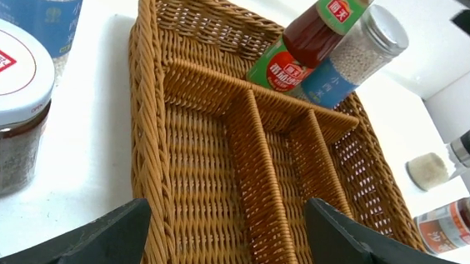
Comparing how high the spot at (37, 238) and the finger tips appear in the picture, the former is lower.
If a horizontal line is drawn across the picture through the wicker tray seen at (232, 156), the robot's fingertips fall below it.
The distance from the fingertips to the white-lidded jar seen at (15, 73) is 0.119 m.
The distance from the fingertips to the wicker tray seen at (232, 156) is 0.178 m.
